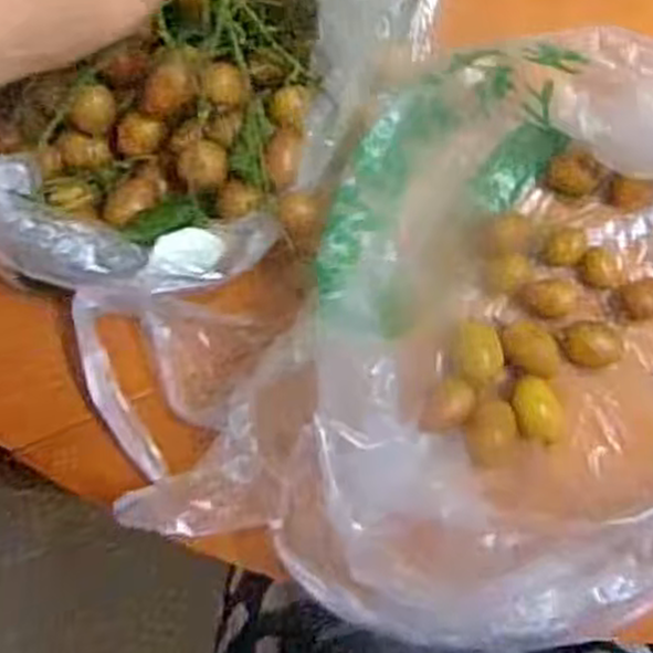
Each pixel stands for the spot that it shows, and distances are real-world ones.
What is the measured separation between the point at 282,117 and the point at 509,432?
187mm

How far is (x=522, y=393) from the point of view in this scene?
40.2cm

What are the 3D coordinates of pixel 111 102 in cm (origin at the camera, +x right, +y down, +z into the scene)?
(-10.2, -11.0, 41.7)

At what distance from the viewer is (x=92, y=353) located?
43.5 cm

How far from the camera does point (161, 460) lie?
432 millimetres

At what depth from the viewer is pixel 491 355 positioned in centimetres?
40.7

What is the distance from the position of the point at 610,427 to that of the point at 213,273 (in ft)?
0.648

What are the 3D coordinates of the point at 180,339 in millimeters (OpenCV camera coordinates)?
(-70, 3, 448)

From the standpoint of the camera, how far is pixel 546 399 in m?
0.399

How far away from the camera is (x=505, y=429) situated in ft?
1.313

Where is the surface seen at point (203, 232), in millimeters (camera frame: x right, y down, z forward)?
(-56, -46, 407)

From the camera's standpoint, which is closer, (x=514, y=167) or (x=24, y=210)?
(x=24, y=210)

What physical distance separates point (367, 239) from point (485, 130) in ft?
0.317

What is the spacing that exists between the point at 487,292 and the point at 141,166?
0.596ft

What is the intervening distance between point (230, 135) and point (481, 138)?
0.421 feet

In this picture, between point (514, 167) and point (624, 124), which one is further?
point (514, 167)

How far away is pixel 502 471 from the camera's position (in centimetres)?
39.2

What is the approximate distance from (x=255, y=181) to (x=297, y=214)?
1.08 inches

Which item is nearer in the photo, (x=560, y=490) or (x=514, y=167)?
(x=560, y=490)

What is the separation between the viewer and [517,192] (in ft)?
1.436

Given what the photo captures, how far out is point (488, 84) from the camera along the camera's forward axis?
0.395 metres
